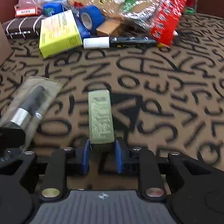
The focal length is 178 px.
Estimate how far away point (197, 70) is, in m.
0.231
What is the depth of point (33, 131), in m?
0.187
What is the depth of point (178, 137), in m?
0.167
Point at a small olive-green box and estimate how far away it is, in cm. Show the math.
Pixel: (100, 116)
Endpoints: (88, 117), (112, 116)
Size in the image = sqrt((112 - 88)^2 + (117 - 116)^2) = 24 px
True size ≈ 2.0 cm
Depth = focal length * true size / size in the image = 178 * 2.0 / 24 = 14.8 cm
